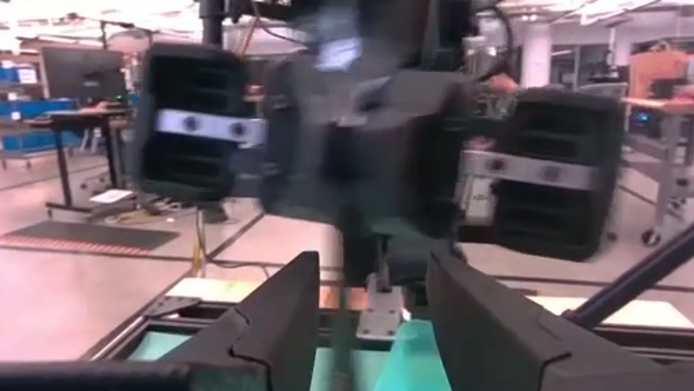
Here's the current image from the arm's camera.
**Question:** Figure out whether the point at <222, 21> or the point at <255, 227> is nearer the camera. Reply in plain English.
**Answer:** The point at <222, 21>, I think.

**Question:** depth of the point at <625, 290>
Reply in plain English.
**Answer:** Roughly 0.49 metres.

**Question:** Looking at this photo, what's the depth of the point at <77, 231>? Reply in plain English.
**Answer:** Depth: 3.59 metres.

